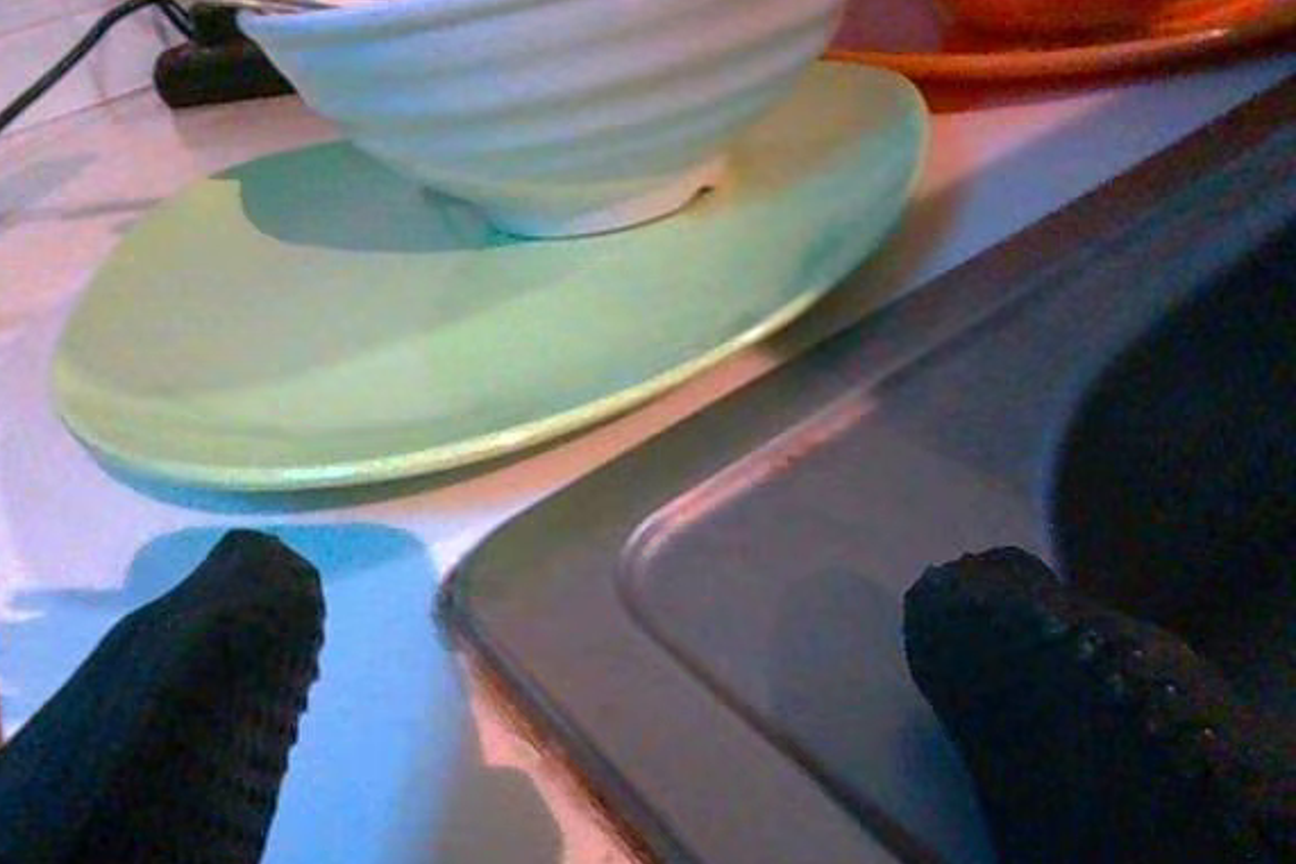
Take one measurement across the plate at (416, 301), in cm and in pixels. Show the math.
Real size ~ 19.7 cm
Endpoints: (53, 360), (893, 225)
Size in the image = sqrt((893 - 53)**2 + (360 - 225)**2) = 851 px
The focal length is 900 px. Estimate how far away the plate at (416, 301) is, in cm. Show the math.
Depth = focal length * real size / size in the image = 900 * 19.7 / 851 = 20.8 cm
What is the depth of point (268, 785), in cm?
8.6
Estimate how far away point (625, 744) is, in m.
0.112
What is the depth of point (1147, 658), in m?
0.070
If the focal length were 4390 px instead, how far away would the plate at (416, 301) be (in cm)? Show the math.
Depth = focal length * real size / size in the image = 4390 * 19.7 / 851 = 101.6 cm
